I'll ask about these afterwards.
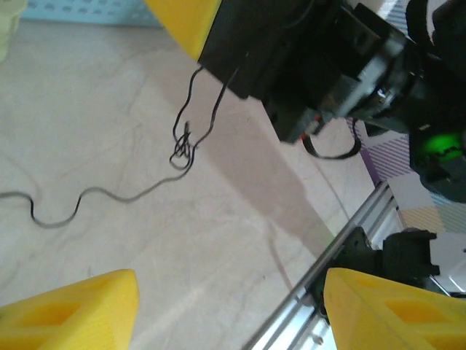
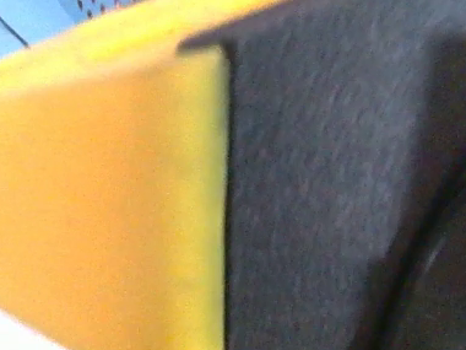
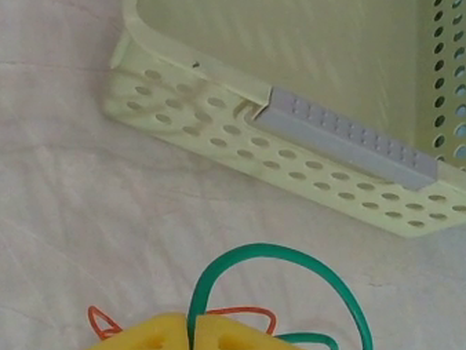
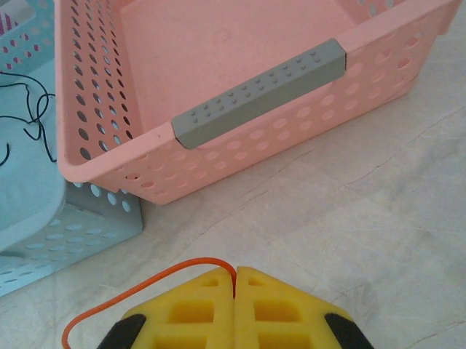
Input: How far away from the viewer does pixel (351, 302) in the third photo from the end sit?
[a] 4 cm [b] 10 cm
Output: a
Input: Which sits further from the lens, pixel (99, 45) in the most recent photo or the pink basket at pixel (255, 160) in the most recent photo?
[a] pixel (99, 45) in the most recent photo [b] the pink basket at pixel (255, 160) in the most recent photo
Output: a
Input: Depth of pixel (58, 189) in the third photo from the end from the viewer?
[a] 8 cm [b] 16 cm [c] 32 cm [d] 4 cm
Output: d
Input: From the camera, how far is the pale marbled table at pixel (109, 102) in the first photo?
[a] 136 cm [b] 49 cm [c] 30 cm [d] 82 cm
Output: c
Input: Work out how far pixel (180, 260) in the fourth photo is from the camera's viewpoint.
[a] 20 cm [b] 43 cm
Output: a
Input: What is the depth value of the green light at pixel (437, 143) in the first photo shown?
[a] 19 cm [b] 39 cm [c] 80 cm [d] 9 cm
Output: a
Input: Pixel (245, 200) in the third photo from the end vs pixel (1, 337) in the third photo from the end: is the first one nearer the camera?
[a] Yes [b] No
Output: a
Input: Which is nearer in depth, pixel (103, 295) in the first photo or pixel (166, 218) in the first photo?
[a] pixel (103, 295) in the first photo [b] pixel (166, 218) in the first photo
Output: a
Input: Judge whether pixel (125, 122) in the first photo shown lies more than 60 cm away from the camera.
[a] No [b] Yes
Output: a
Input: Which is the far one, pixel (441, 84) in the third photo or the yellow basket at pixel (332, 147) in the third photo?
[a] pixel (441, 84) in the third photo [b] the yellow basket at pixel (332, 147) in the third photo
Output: a
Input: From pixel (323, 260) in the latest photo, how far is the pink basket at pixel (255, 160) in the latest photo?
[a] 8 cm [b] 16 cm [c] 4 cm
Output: a
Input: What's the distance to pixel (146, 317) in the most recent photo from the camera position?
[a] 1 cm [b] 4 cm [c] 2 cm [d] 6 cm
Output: d
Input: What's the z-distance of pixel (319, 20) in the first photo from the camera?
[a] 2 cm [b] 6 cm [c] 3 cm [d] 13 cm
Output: d
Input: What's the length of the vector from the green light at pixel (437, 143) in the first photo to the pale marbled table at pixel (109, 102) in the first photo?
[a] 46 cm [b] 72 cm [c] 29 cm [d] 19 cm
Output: c
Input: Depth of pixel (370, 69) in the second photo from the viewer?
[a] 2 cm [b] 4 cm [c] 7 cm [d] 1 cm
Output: b
